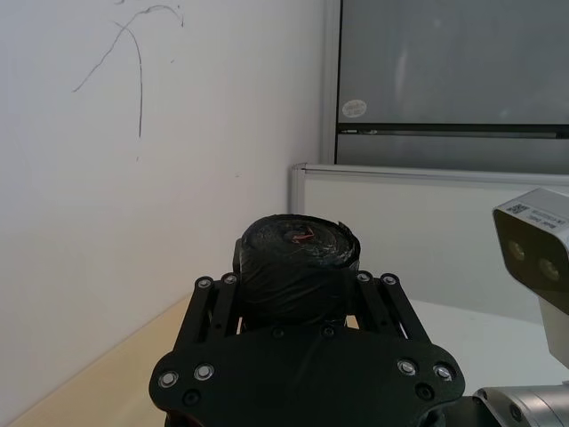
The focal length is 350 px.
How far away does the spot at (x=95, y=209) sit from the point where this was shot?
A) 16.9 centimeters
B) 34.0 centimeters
B)
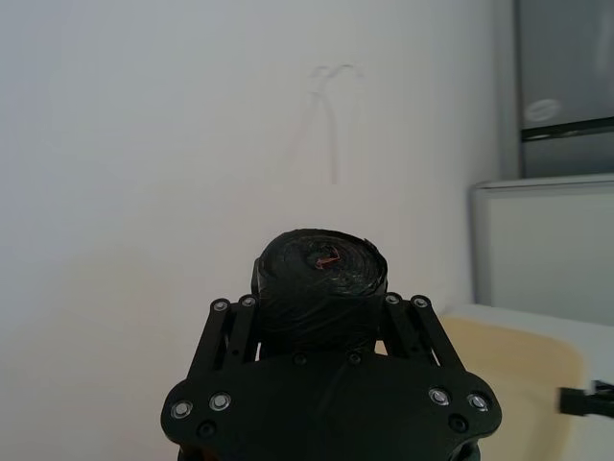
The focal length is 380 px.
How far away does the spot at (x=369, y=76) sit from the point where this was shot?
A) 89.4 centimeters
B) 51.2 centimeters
B)
